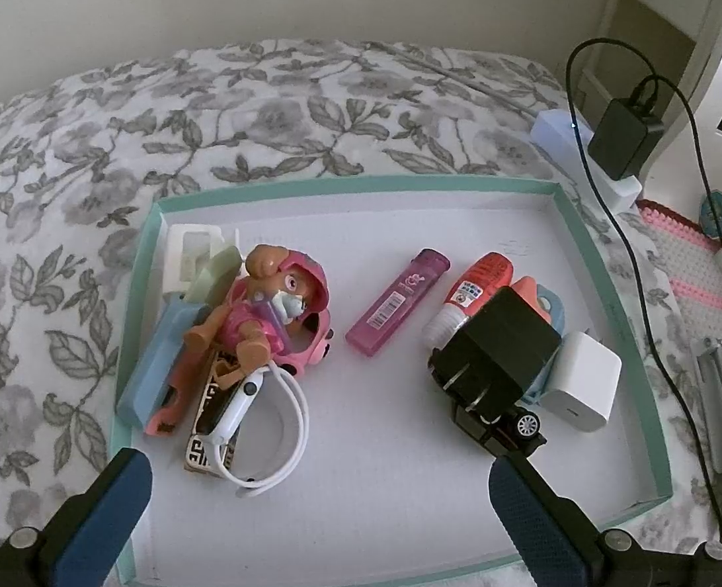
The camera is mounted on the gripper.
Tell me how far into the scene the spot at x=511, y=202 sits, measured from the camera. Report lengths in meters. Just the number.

0.280

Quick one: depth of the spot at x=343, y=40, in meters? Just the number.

0.431

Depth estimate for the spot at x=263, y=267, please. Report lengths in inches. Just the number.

7.0

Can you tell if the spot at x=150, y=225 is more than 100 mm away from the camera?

Yes.

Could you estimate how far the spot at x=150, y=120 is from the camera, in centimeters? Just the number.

32.2

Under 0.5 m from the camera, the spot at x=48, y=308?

Yes.

